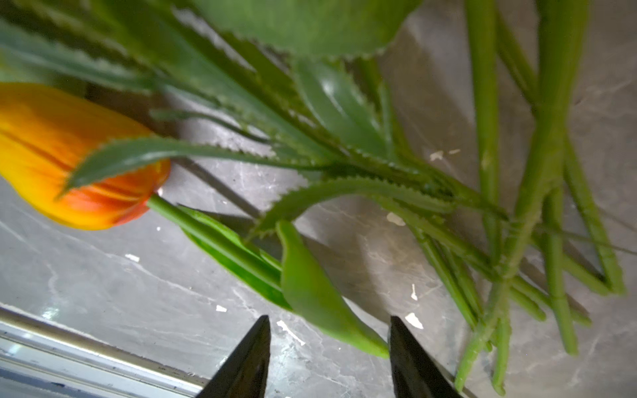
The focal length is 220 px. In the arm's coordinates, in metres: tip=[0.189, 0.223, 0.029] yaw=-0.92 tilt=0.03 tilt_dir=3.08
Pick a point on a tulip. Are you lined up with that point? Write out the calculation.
Tulip: at (68, 155)
Going straight down, the gripper lands at: (328, 281)
Error right in the picture ≈ -0.064 m
Error up in the picture ≈ 0.073 m
Picture right, in the arm's axes = (cos(yaw), sin(yaw)) = (cos(-0.92), sin(-0.92)) = (0.606, -0.796)
Picture up, in the arm's axes = (-sin(yaw), cos(yaw)) = (0.796, 0.606)
Move = error right × picture right + error up × picture up = -0.064 × (0.606, -0.796) + 0.073 × (0.796, 0.606) = (0.019, 0.095) m
Goal = tip + move = (0.189, 0.223) + (0.019, 0.095) = (0.208, 0.318) m
Distance to move = √(0.019² + 0.095²) = 0.097 m
Lined up (within 0.02 m)? 0.097 ≥ 0.02, so no
